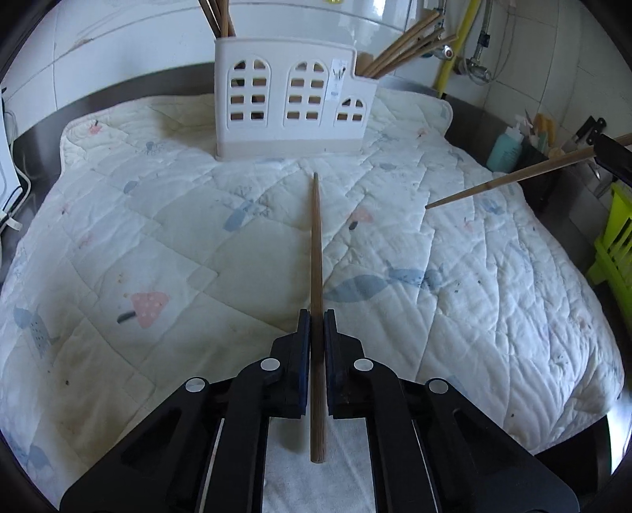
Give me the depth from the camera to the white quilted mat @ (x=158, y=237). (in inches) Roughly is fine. 6 in
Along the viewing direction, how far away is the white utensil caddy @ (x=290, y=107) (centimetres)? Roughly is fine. 23 cm
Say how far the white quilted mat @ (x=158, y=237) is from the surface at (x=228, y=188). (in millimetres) 81 mm
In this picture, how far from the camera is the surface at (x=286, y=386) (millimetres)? 71 mm
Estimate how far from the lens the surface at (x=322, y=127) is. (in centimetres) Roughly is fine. 26 cm
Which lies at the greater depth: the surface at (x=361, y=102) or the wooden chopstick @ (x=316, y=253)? the surface at (x=361, y=102)
